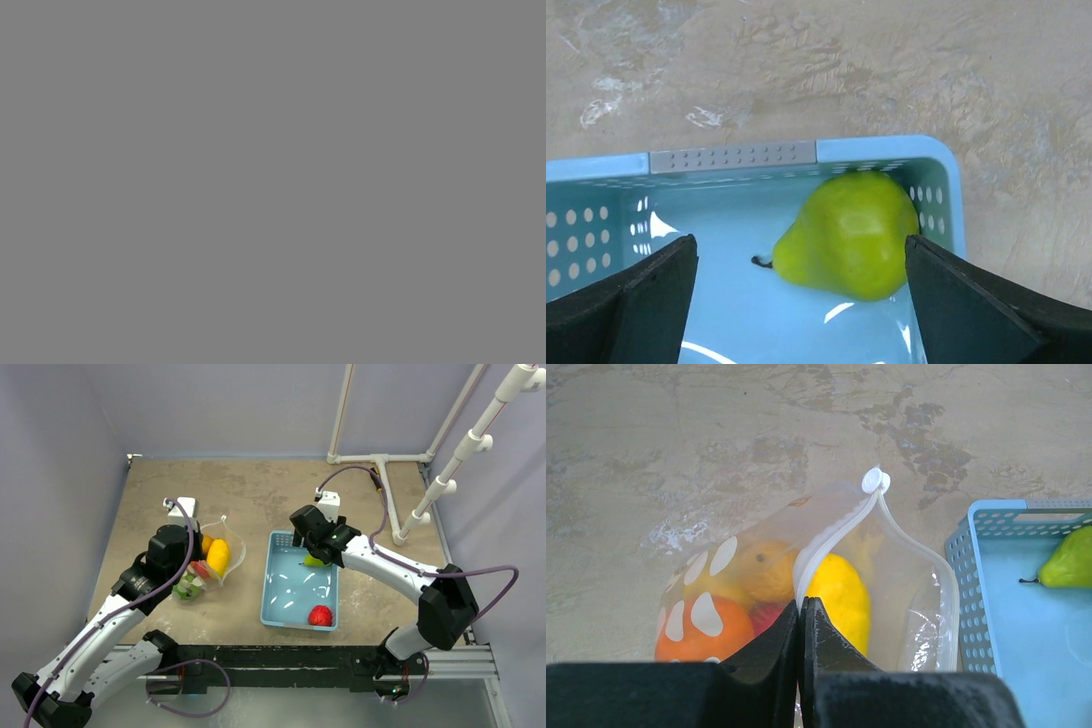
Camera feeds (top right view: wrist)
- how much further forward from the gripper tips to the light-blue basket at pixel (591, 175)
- 50 millimetres.
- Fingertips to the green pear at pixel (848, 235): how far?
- 60 millimetres.
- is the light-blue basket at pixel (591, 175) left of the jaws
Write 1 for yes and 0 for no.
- 1
